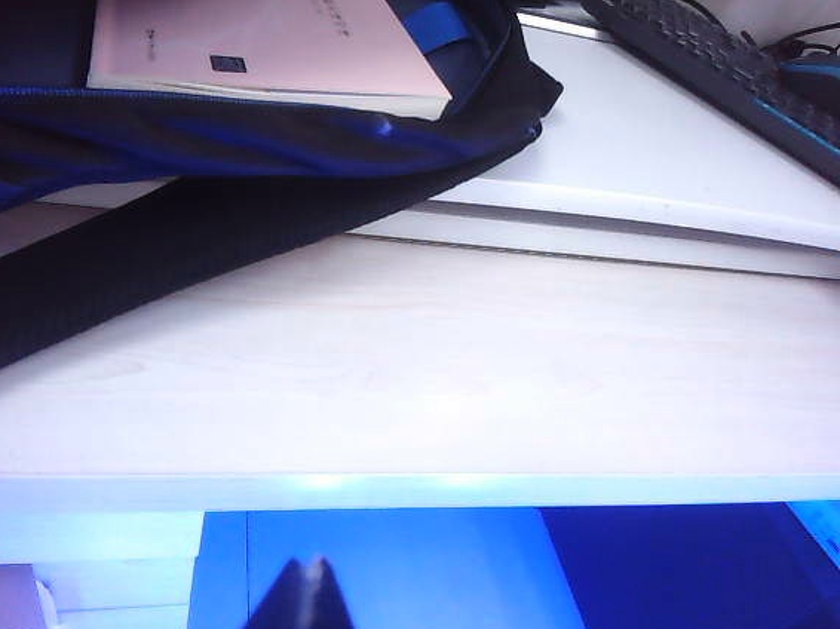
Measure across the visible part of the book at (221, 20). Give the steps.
Physical size ≈ 15.7 cm
Endpoints: (96, 9), (410, 37)
Size in pixels = √((410 - 96)² + (37 - 9)²) = 315 px
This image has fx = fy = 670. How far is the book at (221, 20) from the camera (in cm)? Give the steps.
Distance from the camera = focal length × physical size / size in pixels = 670 × 15.7 / 315 = 33.4 cm
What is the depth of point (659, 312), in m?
0.417
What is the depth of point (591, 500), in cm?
31.0
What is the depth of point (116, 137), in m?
0.243
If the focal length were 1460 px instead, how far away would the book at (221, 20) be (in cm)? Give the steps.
Distance from the camera = focal length × physical size / size in pixels = 1460 × 15.7 / 315 = 72.8 cm
